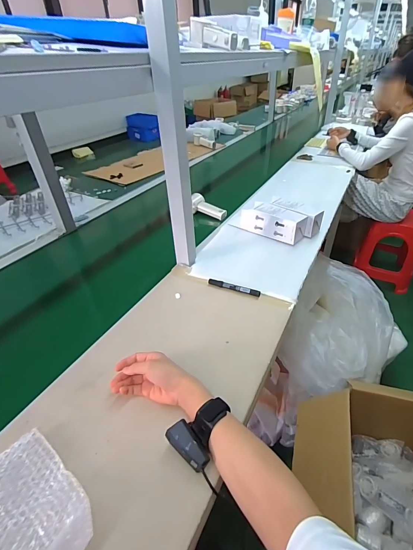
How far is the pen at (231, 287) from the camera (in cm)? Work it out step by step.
Edges: (208, 280), (260, 294)
True size parallel to the image plane ~ 13.3 cm
Size in the image = sqrt((260 - 208)**2 + (294 - 280)**2) = 54 px
Focal length ~ 300 px
Distance from the camera = focal length * true size / size in the image = 300 * 13.3 / 54 = 73.9 cm
